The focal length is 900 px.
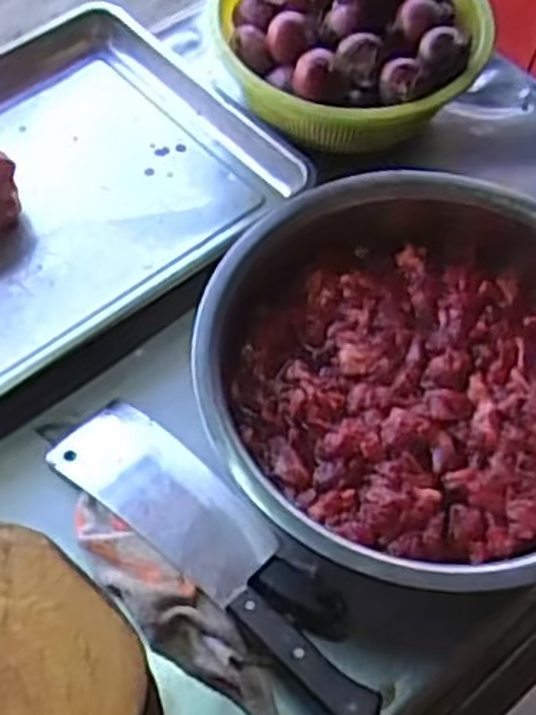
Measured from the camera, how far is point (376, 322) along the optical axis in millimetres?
805

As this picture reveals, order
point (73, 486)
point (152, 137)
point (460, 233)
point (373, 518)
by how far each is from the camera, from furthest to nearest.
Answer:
point (152, 137)
point (460, 233)
point (73, 486)
point (373, 518)

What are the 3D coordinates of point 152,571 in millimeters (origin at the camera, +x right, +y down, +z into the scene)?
(-94, 173, 711)

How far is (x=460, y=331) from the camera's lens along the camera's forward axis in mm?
794

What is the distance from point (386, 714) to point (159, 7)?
196.3 centimetres

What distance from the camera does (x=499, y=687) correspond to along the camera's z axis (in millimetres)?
1354

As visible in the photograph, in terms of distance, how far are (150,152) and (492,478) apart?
52.7 centimetres

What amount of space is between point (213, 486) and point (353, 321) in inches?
7.55

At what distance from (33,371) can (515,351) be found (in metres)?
0.43

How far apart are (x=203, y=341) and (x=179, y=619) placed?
0.22 meters

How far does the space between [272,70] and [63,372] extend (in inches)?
15.34

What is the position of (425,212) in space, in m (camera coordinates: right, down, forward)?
(0.143, -0.131, 0.835)

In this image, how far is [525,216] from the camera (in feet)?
2.67

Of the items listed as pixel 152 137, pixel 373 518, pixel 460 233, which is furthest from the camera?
pixel 152 137

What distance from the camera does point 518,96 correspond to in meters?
1.08

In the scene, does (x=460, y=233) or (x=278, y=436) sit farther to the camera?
(x=460, y=233)

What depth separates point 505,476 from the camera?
725 mm

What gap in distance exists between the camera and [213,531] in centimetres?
74.2

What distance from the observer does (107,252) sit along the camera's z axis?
3.002 ft

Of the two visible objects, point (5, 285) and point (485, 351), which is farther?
point (5, 285)

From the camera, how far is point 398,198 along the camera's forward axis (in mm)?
821

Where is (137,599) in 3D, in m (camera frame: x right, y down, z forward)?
(-0.103, 0.192, 0.696)
